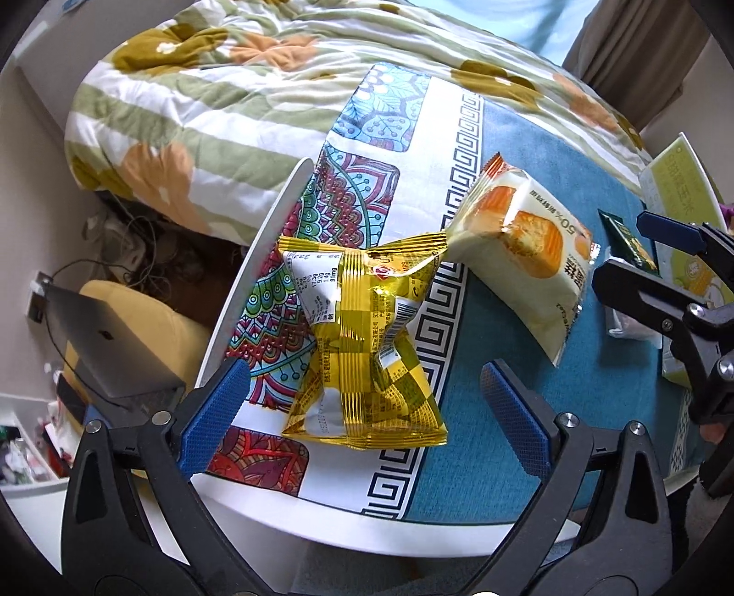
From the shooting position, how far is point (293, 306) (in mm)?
157

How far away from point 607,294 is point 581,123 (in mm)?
878

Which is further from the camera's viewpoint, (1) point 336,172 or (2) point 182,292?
(2) point 182,292

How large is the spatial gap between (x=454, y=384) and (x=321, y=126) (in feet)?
1.551

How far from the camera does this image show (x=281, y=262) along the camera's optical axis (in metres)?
0.154

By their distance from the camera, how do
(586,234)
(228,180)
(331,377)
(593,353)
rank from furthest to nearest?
1. (228,180)
2. (593,353)
3. (586,234)
4. (331,377)

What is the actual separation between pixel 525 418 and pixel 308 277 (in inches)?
4.19

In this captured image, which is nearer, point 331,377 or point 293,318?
point 331,377

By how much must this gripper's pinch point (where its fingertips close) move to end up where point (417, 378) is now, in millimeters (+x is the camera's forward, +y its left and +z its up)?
(6, -26, -14)

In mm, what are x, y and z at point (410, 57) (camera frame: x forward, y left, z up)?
(560, -114, 582)

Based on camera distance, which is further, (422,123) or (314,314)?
(422,123)

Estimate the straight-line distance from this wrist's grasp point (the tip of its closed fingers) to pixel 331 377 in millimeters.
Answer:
23

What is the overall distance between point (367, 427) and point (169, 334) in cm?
49.9

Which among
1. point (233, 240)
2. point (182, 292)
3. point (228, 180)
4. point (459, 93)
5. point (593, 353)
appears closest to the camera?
point (593, 353)

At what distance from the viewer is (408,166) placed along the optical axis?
203 mm

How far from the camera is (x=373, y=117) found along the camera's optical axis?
0.711 feet

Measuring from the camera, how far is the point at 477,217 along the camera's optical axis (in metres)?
0.141

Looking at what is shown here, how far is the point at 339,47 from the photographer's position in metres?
0.549

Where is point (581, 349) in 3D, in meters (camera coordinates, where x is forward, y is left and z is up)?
(0.170, -0.168, -0.053)

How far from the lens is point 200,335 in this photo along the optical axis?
49.4 cm

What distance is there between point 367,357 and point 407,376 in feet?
0.100

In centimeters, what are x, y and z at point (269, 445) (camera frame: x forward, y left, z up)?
(12.8, 5.3, -9.0)

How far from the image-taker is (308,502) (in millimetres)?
122

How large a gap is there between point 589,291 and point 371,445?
0.691ft

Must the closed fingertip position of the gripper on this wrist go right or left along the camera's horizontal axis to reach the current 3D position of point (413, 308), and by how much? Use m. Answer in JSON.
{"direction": "right", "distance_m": 0.021}

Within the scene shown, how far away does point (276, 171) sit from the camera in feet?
1.419

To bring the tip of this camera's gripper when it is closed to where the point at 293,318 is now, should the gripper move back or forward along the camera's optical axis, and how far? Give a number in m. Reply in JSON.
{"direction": "forward", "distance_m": 0.025}
